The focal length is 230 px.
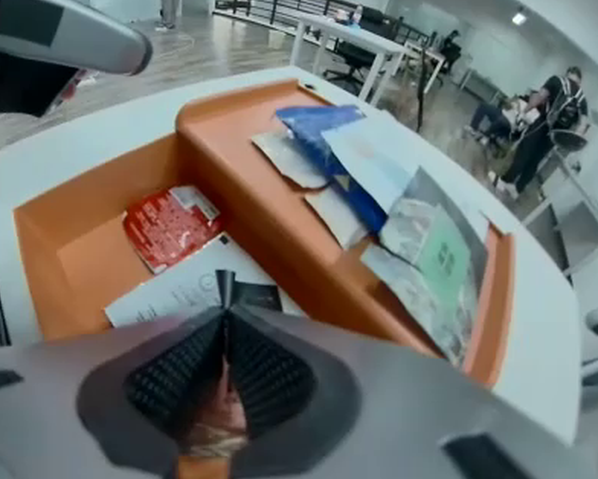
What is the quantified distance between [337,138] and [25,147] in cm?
33.1

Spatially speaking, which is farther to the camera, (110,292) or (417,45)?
(417,45)

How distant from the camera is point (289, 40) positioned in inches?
130.19

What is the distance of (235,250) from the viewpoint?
15.7 cm

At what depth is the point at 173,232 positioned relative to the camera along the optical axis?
14.7cm

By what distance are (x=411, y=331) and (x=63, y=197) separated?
8.00 inches

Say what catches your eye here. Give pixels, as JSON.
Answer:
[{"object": "small packet", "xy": [215, 426]}]

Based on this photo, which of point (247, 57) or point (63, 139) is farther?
point (247, 57)

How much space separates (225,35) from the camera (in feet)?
9.003

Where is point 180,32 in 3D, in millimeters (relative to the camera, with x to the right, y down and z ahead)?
(-1749, -3397, 2488)

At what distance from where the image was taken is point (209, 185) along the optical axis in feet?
0.483

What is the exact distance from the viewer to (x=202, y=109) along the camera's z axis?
0.440 feet

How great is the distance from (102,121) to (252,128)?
0.221m

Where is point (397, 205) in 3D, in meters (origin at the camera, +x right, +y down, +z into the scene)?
(0.050, -0.016, 0.118)

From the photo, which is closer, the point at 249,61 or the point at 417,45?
the point at 249,61

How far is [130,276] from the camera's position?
129 millimetres

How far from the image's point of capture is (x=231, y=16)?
3.660 meters

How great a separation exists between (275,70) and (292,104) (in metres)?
0.323
